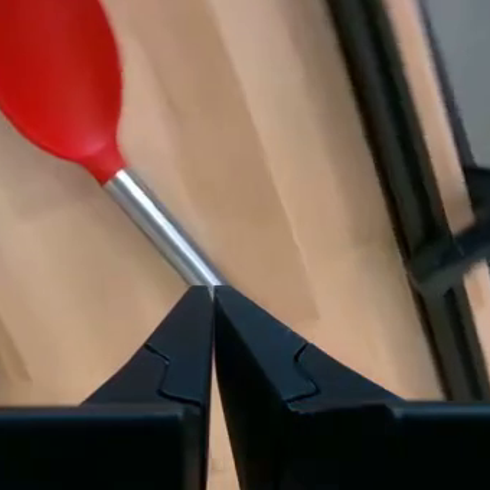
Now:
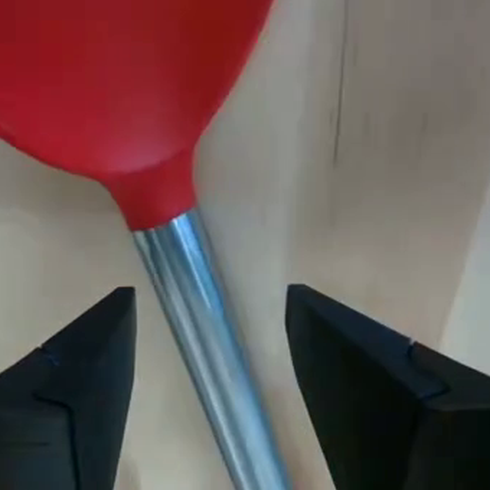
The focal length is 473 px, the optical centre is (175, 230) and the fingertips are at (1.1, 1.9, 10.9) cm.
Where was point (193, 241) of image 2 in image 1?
[134, 184]
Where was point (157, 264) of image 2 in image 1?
[120, 198]
